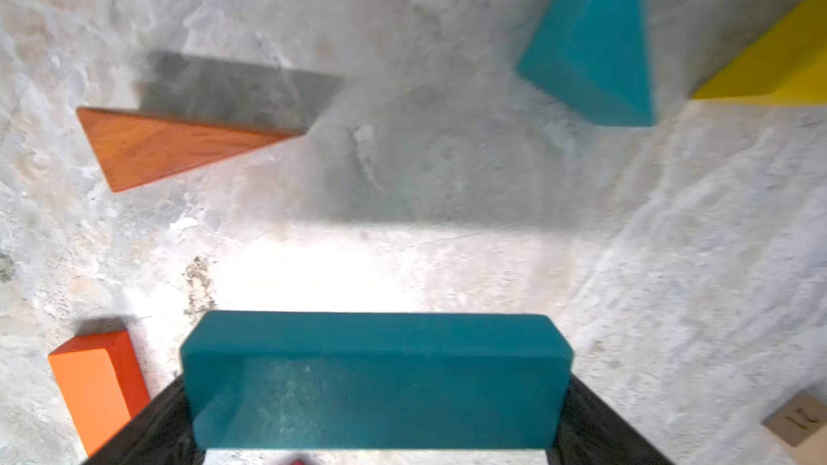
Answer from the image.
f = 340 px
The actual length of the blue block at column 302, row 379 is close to 8.9 cm.
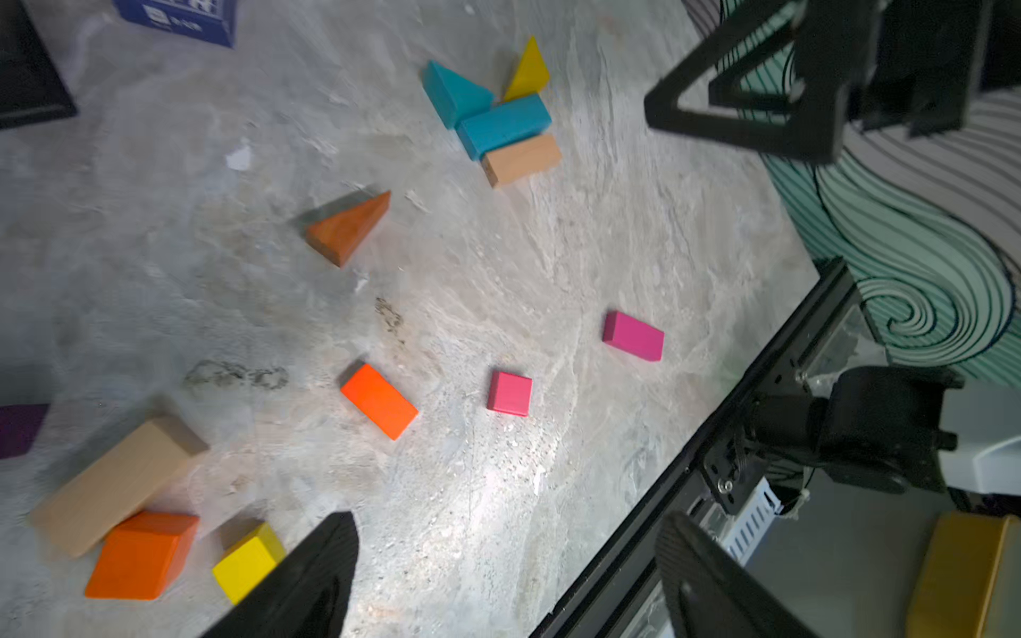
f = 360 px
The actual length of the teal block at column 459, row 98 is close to 5.0 cm.
